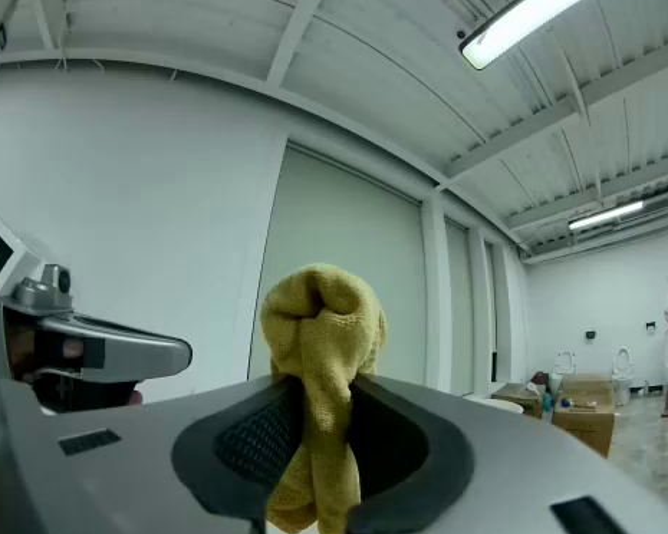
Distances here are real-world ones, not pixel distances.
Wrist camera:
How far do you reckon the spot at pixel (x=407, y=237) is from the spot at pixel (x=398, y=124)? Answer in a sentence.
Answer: The distance of the spot at pixel (x=407, y=237) from the spot at pixel (x=398, y=124) is about 1.08 meters.
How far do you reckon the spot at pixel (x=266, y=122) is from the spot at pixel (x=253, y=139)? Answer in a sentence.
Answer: The distance of the spot at pixel (x=266, y=122) from the spot at pixel (x=253, y=139) is about 0.22 meters.
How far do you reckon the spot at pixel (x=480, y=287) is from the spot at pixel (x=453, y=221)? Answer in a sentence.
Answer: The distance of the spot at pixel (x=480, y=287) from the spot at pixel (x=453, y=221) is about 0.93 meters.
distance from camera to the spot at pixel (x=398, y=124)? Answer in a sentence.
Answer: In this image, the depth of the spot at pixel (x=398, y=124) is roughly 1.75 meters.
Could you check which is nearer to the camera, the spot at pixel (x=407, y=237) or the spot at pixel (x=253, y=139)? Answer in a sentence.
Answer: Of the spot at pixel (x=407, y=237) and the spot at pixel (x=253, y=139), nearest the camera position is the spot at pixel (x=253, y=139).
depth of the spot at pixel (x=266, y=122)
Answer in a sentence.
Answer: The z-distance from the camera to the spot at pixel (x=266, y=122) is 1.41 meters.
